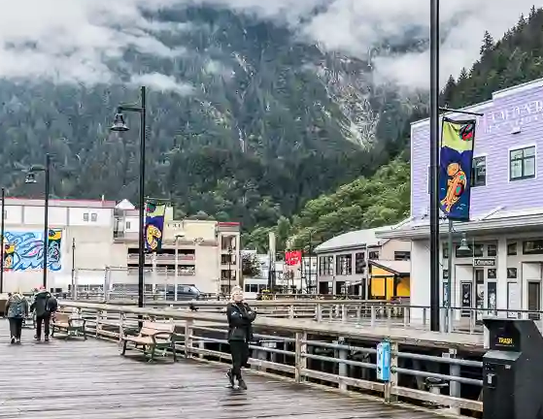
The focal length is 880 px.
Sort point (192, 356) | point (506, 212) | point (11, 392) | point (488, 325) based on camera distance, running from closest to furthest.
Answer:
point (488, 325) < point (11, 392) < point (192, 356) < point (506, 212)

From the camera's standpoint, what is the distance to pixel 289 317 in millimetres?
33457

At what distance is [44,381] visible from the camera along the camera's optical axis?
14323 millimetres

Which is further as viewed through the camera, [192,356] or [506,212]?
[506,212]

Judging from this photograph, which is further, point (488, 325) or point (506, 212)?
point (506, 212)

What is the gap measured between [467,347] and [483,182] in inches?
978

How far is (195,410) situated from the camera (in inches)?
431

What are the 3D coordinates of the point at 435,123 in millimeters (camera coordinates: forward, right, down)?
(14260, 2641, -1371)

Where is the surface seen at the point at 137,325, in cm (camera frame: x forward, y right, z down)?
(2532, -387, 336)

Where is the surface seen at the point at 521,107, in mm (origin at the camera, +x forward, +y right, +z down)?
(32860, 9247, -3768)

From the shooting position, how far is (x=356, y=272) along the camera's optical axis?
67284 mm

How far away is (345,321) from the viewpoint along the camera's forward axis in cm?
3146

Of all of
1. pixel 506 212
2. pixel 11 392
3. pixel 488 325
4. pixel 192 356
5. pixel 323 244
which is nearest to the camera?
pixel 488 325

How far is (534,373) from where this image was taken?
826 centimetres

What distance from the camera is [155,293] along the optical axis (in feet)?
186

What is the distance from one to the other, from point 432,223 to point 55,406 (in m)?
6.28

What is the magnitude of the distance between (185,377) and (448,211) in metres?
5.62

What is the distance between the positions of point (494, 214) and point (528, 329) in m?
25.8

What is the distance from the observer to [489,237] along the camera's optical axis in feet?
109

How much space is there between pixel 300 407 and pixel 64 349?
12.1 metres

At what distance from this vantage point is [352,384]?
12.7 m

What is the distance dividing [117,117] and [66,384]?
47.2 feet

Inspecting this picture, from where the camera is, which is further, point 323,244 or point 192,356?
point 323,244
